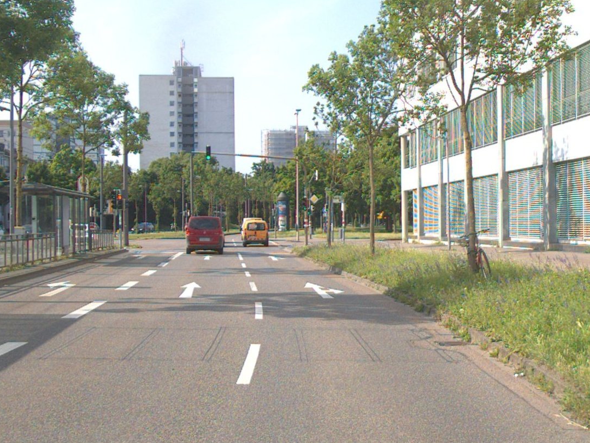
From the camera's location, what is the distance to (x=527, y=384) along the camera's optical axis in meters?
8.64

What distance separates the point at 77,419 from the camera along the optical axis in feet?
23.2

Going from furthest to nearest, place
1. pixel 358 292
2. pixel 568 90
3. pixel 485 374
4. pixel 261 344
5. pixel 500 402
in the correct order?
pixel 568 90
pixel 358 292
pixel 261 344
pixel 485 374
pixel 500 402

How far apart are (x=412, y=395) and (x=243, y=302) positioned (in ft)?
32.5

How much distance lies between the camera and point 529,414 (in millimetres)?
7334

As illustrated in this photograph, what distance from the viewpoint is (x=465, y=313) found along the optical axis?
1315cm

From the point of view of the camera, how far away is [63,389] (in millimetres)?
8365

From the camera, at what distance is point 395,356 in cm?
1057

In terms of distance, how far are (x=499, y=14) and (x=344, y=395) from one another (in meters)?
11.4

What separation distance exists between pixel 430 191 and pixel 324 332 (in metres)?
39.3

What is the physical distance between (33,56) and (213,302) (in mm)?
6253

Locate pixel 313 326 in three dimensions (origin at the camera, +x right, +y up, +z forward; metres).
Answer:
(0.29, -1.54, 13.61)

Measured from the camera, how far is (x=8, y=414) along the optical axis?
7213 mm

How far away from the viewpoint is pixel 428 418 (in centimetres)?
713

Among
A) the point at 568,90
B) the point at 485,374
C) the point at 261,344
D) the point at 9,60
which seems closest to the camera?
the point at 485,374

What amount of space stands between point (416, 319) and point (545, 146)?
61.9ft

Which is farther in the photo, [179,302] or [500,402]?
[179,302]

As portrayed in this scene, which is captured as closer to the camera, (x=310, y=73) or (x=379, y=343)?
(x=379, y=343)

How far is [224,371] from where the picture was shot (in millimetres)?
9372

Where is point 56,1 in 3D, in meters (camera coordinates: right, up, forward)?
(-4.88, 4.29, 18.32)

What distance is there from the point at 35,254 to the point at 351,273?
33.5 feet

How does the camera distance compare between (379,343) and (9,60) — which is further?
(9,60)

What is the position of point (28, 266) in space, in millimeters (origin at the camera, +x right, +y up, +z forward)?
(-8139, -1312, 27484)
